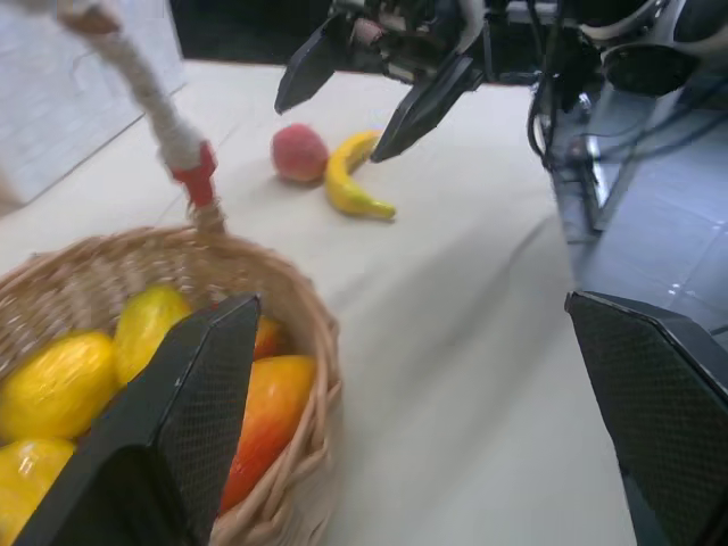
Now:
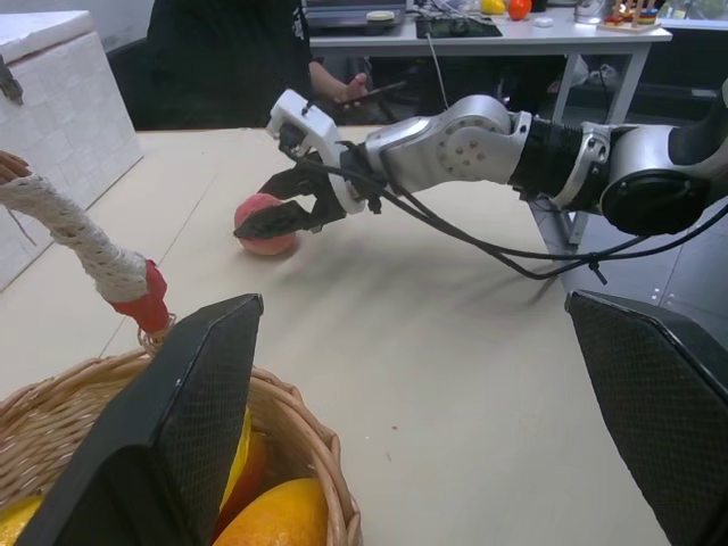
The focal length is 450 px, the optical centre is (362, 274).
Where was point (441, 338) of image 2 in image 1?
[453, 272]
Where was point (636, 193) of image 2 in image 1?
moved
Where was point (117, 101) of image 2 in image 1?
[170, 22]
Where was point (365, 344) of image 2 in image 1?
[381, 268]
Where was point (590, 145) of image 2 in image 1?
moved
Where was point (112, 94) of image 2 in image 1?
[165, 14]
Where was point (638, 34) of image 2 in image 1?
hidden
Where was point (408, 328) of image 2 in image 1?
[423, 260]
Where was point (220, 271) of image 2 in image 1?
[253, 191]
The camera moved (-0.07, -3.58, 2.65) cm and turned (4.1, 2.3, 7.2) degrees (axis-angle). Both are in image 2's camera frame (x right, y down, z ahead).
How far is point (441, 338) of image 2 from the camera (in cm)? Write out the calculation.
Same point in image 1: (453, 272)
Lens distortion: small
Corrected for the turn = (453, 272) rotated by (-4.1, -2.3, -7.2) degrees = (436, 294)
Parallax in y = 294 − 338 = -44 px
Pixels from centre = 294 − 274 = 20 px
Depth = (focal length × move down − pixels from centre × move ahead) / parallax = (450 × (-3.58) − 20 × 2.65) / (-44) = (-1611 − 53) / (-44) = -1664 / (-44) = 37.8 cm
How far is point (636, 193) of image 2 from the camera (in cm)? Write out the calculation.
Same point in image 1: it moved, so can't triangulate
Depth ≈ 32.4 cm
